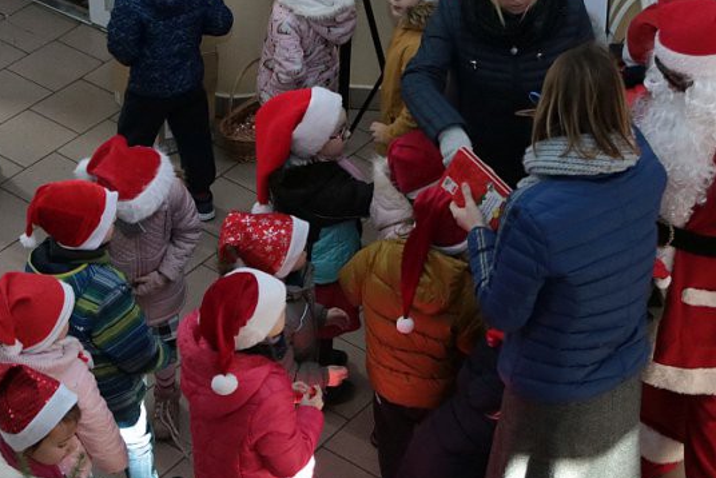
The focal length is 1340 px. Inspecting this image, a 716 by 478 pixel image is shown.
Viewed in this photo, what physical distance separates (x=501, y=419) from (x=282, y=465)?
22.5 inches

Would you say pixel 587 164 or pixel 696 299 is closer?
pixel 587 164

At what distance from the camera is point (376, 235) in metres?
5.24

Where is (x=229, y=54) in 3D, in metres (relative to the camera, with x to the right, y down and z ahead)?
(-0.56, -0.80, 5.79)

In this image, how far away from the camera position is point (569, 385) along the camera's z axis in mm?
3274

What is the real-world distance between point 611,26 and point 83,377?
9.91 ft

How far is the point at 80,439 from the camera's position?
346 cm

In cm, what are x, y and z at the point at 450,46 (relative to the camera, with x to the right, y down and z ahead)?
(29, -61, 424)

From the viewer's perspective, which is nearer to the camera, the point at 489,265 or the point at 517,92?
the point at 489,265

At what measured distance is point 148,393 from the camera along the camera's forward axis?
14.1ft

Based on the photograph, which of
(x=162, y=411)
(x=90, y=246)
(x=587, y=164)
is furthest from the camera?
(x=162, y=411)

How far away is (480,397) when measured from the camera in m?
3.56

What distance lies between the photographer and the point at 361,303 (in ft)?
12.6

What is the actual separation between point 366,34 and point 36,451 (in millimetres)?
3187

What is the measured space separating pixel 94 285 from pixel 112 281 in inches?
2.2

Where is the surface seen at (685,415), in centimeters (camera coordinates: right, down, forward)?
(96, 52, 398)

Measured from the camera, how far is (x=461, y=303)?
364 centimetres

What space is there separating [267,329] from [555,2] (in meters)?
1.52

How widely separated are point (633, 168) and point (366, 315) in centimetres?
100

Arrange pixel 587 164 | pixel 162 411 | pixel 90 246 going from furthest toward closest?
pixel 162 411 → pixel 90 246 → pixel 587 164

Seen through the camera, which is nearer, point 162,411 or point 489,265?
point 489,265

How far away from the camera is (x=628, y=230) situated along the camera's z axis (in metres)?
3.11

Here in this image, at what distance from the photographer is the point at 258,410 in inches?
129
